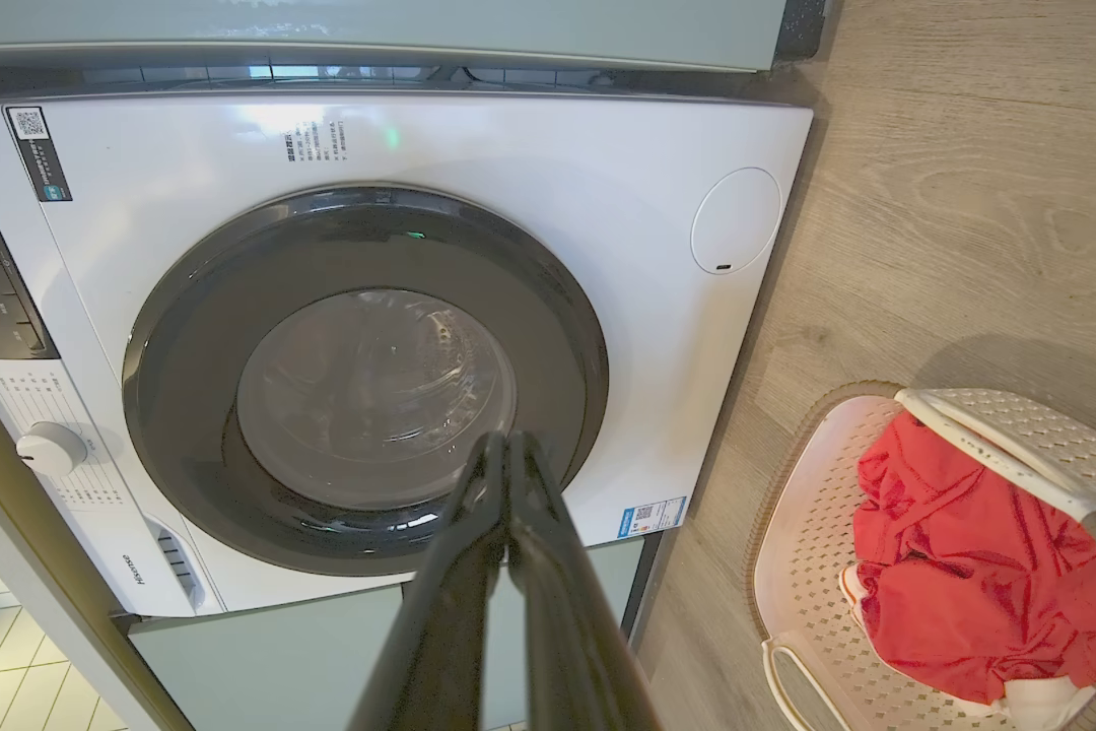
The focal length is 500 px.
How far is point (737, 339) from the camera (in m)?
0.635
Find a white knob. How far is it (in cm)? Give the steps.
Pixel: (51, 448)
Endpoints: (30, 428), (71, 469)
Size in pixels = √((71 − 30)² + (469 − 428)²) = 58 px
Actual size ≈ 5.4 cm
Depth = focal length × actual size ÷ size in pixels = 500 × 5.4 ÷ 58 = 46.6 cm
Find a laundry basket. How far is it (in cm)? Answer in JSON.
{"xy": [1052, 455], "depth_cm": 27.5}
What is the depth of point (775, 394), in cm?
63.1
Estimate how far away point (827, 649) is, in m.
0.455
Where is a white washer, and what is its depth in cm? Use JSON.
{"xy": [272, 287], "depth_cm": 44.7}
